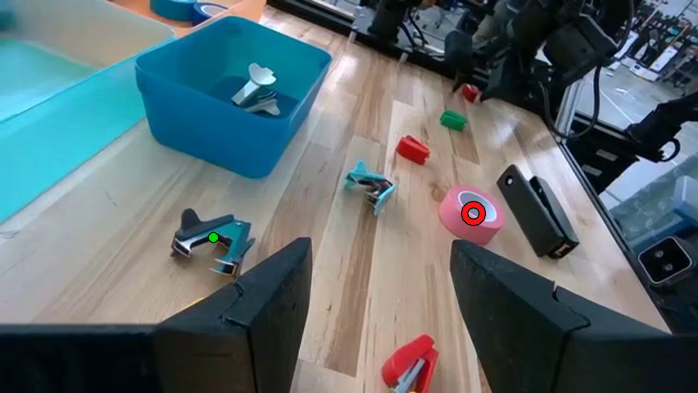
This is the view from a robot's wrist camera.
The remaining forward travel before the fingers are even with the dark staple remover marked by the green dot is 0.117 metres.
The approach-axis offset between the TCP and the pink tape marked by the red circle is 0.236 metres.
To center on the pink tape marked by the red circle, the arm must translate right.
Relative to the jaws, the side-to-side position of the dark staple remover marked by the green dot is 0.104 metres left.
